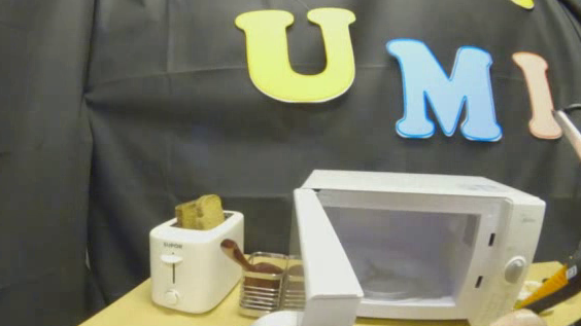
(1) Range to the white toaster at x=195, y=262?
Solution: 0.526 meters
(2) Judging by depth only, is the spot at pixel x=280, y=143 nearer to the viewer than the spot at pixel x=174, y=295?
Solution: nope
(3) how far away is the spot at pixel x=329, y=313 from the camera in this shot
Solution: 0.164 meters
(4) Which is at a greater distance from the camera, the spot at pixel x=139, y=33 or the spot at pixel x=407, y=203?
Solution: the spot at pixel x=139, y=33
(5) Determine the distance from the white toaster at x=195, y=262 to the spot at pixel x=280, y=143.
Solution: 0.515 meters
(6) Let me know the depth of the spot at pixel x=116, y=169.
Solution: 0.894 meters
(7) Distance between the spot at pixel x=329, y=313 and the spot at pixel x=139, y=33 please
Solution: 1.052 meters
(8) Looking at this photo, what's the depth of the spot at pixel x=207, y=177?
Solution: 0.932 meters
